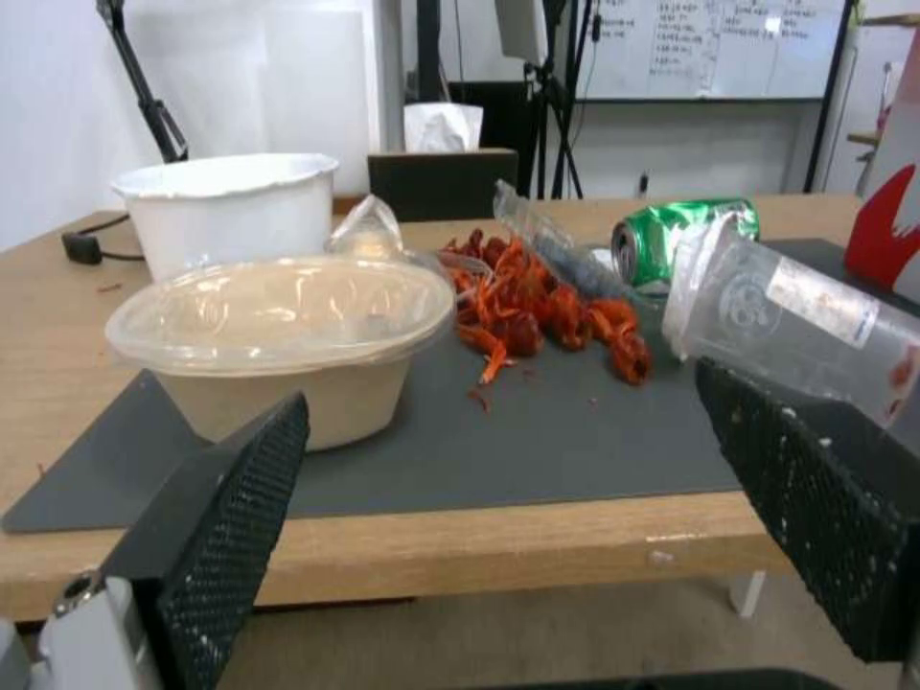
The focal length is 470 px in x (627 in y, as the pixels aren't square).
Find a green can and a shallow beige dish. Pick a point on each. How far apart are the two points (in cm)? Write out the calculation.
Green can: pixel (647, 236), depth ≈ 47.1 cm
Shallow beige dish: pixel (228, 360), depth ≈ 22.9 cm
Offset in the image plane ≈ 31.7 cm
Depth offset = 47.1 - 22.9 = 24.2 cm
Total distance = √(offset in the image plane² + depth offset²) = √(31.7² + 24.2²) = 39.9 cm
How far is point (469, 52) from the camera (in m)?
2.575
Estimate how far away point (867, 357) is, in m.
0.291
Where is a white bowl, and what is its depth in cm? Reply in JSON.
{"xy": [260, 207], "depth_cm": 44.3}
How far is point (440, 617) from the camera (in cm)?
113.5
